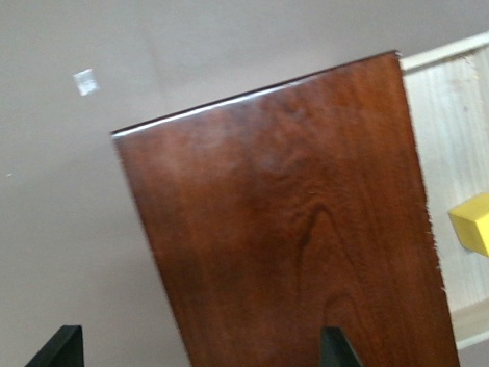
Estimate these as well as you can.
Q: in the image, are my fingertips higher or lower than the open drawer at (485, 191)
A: lower
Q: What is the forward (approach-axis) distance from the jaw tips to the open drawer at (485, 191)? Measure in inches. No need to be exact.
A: about 12 in
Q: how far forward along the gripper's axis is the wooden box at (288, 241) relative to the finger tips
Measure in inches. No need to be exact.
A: about 8 in
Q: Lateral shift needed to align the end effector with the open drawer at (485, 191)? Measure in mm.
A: 311 mm to the right
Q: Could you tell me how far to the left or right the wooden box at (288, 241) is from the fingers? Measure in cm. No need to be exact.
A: 6 cm to the right
